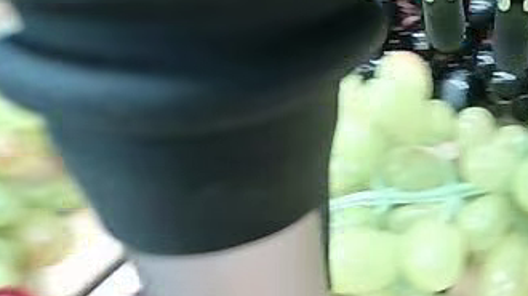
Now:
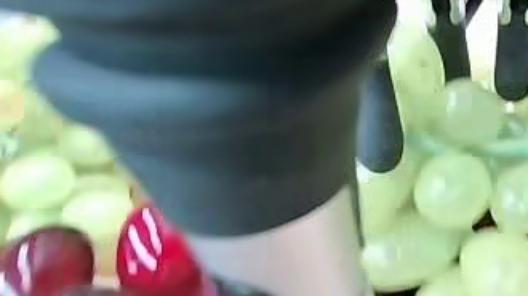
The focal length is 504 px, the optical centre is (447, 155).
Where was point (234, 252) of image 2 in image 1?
on the gripper
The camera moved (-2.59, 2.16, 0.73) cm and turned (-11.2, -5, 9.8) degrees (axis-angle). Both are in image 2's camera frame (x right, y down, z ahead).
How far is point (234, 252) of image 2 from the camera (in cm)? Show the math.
Same point in image 1: it moves with the camera, so can't triangulate
Depth ≈ 7.0 cm
